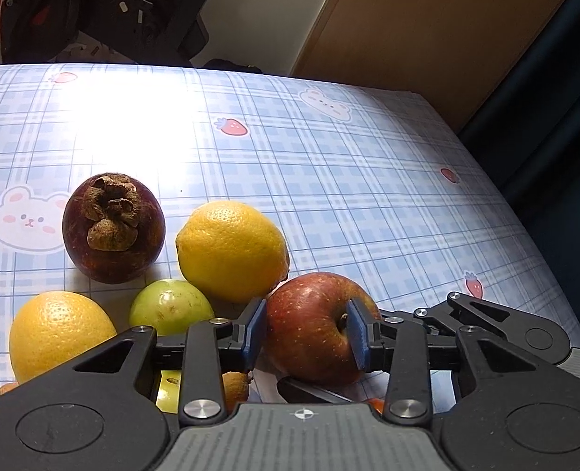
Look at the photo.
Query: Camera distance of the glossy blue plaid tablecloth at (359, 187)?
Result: Around 31.8 centimeters
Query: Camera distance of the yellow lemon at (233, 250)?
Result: Around 17.5 centimeters
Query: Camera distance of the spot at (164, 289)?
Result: Around 15.5 centimeters
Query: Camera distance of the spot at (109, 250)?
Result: Around 15.2 centimeters
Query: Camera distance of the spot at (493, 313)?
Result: Around 18.2 centimeters
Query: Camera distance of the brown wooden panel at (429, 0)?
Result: Around 39.9 centimeters
